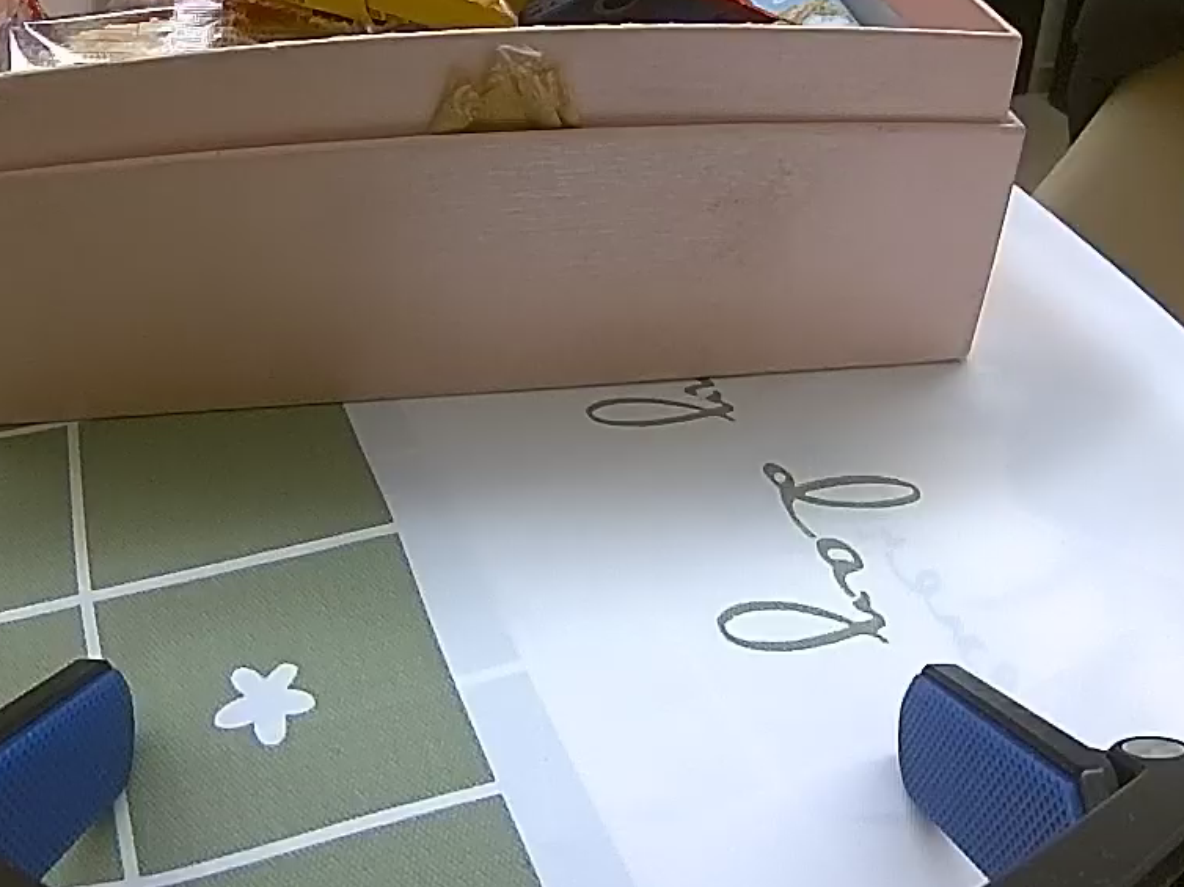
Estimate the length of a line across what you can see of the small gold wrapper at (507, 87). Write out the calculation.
Real span ≈ 1.9 cm
Endpoints: (442, 91), (568, 84)
Span in pixels = √((568 − 442)² + (91 − 84)²) = 126 px
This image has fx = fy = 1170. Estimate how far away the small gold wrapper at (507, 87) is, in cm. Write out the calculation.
Depth = focal length × real span / span in pixels = 1170 × 1.9 / 126 = 17.6 cm
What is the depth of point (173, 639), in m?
0.163
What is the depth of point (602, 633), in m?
0.166
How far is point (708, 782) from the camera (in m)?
0.146
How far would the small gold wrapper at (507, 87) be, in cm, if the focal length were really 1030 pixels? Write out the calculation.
Depth = focal length × real span / span in pixels = 1030 × 1.9 / 126 = 15.5 cm
